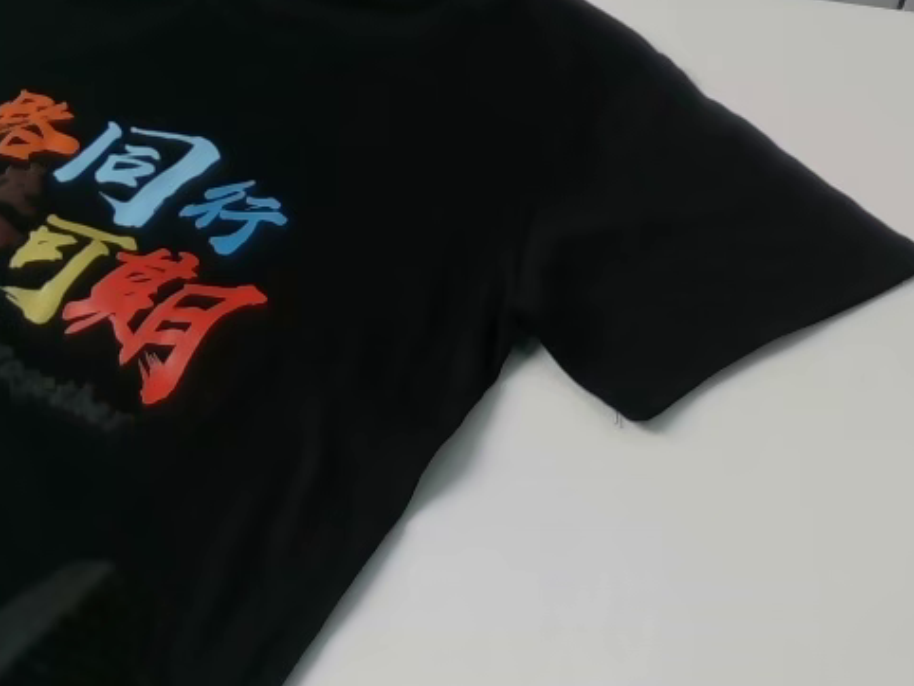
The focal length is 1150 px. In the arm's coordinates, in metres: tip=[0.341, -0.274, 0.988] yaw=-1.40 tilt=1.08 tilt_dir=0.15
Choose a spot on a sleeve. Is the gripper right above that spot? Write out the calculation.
Sleeve: at (731, 260)
Where the gripper would land: below the image
Gap right in the image: about 0.098 m
Gap up in the image: about 0.267 m
Image right, in the arm's axes = (cos(yaw), sin(yaw)) = (cos(-1.40), sin(-1.40)) = (0.170, -0.985)
Image up, in the arm's axes = (-sin(yaw), cos(yaw)) = (0.985, 0.170)
Move = gap right * image right + gap up * image up = 0.098 * (0.170, -0.985) + 0.267 * (0.985, 0.170) = (0.280, -0.051) m
Target = tip + move = (0.341, -0.274) + (0.280, -0.051) = (0.621, -0.325) m
Distance to move = sqrt(0.280^2 + (-0.051)^2) = 0.285 m
Lined up (within 0.02 m)? 0.285 >= 0.02, so no
